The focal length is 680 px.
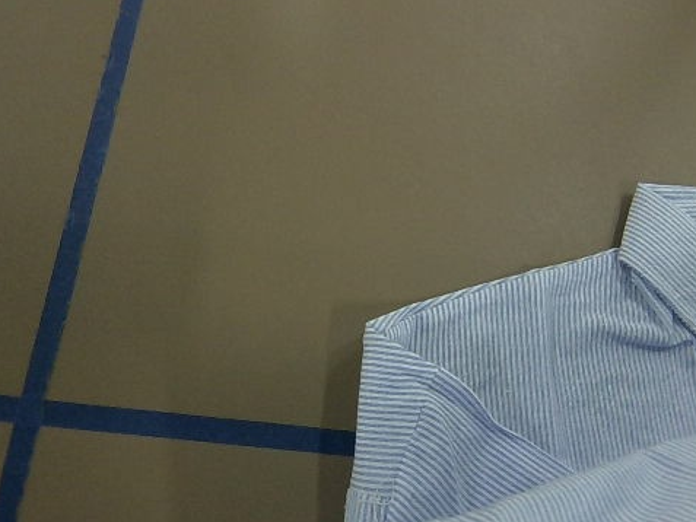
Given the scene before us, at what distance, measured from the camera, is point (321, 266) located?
0.299 meters

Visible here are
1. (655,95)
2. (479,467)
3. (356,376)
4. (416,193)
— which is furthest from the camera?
(655,95)

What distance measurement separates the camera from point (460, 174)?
32.2 cm

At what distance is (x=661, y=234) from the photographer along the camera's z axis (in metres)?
0.310

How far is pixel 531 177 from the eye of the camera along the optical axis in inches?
12.86

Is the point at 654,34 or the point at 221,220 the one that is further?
the point at 654,34

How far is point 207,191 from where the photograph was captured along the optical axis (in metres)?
0.303

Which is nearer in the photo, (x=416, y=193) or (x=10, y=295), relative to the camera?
(x=10, y=295)

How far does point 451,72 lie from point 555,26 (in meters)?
0.067

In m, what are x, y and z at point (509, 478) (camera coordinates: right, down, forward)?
(0.063, 0.085, 0.265)

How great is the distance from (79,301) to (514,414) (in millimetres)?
184

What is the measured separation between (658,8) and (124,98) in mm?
286

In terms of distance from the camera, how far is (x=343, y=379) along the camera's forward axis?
286mm

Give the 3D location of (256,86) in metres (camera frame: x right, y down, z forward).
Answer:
(-0.043, -0.082, 0.320)

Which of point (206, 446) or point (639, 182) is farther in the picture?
point (639, 182)

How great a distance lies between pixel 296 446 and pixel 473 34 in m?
0.223

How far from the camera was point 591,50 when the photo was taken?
354 millimetres

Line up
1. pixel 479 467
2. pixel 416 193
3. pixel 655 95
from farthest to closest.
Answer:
pixel 655 95 > pixel 416 193 > pixel 479 467

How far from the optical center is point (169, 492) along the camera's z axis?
264 millimetres

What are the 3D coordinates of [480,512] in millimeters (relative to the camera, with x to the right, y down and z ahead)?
(41, 79, 212)

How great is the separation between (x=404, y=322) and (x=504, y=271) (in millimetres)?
62

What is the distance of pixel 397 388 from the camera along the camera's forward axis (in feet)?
0.842

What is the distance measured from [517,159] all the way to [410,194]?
0.058 meters
